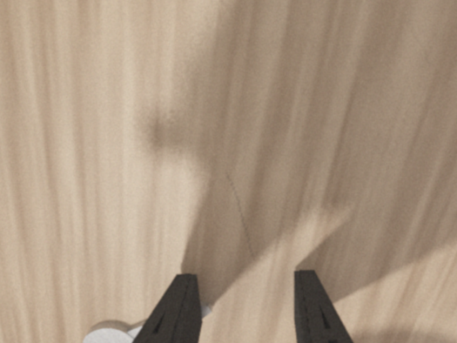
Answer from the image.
- finger-to-key gap (centimetres): 4.5
- fingertip distance (the surface at (16, 340)) (centimetres): 8.0
